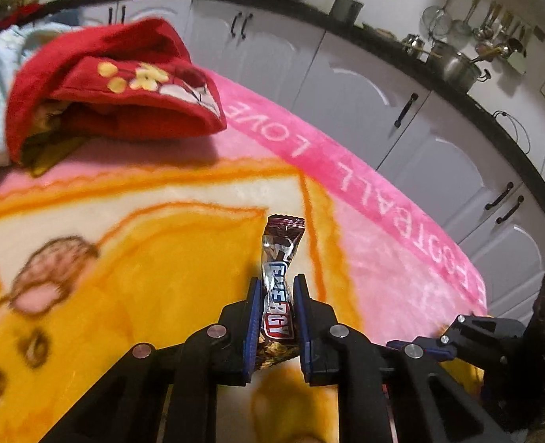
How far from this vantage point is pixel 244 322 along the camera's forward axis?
84 millimetres

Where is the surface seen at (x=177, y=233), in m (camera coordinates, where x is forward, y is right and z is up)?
(0.163, -0.067, -0.008)

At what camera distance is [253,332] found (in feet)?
0.267

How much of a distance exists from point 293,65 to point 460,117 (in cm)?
59.4

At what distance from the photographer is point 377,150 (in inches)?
28.37

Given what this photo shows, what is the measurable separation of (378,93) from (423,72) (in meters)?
0.170

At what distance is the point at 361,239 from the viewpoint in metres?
0.220

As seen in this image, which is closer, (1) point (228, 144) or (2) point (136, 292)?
(2) point (136, 292)

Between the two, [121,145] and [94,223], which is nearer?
[94,223]

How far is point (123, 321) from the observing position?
0.377 feet

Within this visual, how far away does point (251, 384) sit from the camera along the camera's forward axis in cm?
11.8

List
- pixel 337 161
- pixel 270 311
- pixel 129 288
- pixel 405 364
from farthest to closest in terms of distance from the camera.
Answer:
1. pixel 337 161
2. pixel 129 288
3. pixel 270 311
4. pixel 405 364

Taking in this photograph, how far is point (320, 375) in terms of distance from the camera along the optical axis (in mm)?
62

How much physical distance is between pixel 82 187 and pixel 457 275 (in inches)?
16.46

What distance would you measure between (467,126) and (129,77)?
75.9cm

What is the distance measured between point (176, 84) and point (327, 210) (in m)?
0.175

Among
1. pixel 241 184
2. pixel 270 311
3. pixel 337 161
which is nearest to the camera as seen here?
pixel 270 311

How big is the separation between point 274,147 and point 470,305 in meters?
0.313

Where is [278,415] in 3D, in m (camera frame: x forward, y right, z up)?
(0.109, 0.003, -0.113)

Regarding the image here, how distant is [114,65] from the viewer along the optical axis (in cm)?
12.7

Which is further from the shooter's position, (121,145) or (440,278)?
(440,278)

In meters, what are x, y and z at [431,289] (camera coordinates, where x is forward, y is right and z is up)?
(0.210, 0.168, -0.071)

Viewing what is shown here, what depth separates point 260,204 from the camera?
205mm
